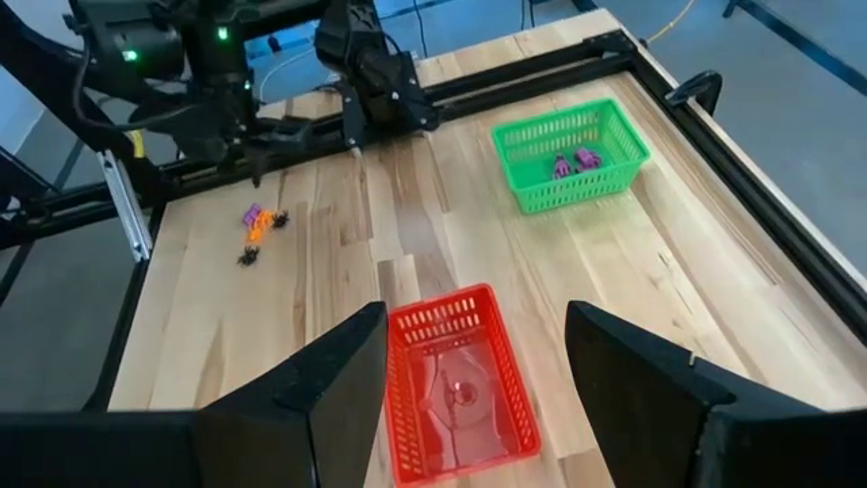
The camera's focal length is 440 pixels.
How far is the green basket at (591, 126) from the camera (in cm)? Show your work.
True size ≈ 16.0 cm
Opposite edges: (505, 172), (638, 138)
Size in the image = √((638 − 505)² + (172 − 138)²) = 137 px
Distance = focal length × true size ÷ size in the image = 440 × 16.0 ÷ 137 = 51.4 cm
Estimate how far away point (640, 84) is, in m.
0.617
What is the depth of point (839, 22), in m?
1.900
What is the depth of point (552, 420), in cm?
37.9
